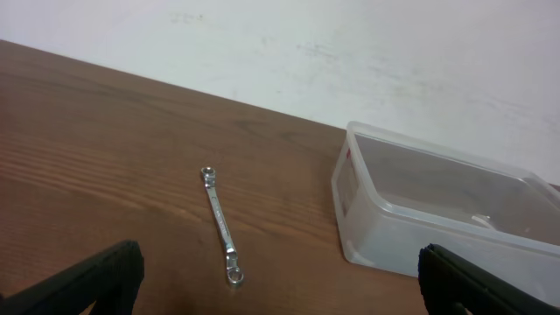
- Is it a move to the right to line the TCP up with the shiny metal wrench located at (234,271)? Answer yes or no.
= no
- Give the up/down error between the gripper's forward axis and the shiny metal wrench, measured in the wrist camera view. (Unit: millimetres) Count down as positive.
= 142
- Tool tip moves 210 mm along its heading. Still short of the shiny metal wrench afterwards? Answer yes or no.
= no
